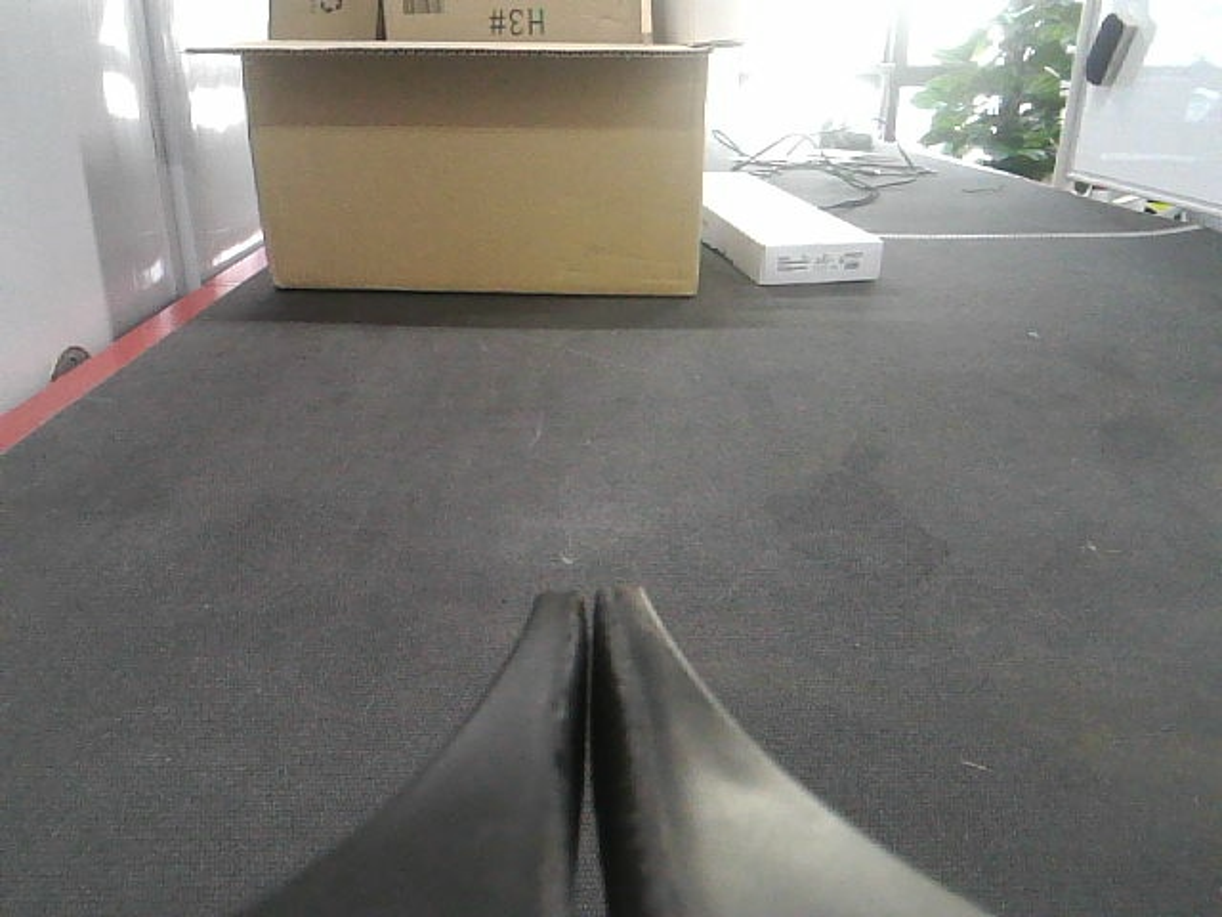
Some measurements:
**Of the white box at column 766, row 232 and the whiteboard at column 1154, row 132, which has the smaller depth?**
the white box

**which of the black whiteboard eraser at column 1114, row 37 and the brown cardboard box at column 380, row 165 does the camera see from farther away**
the black whiteboard eraser

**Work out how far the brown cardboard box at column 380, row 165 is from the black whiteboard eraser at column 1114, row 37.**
1284mm

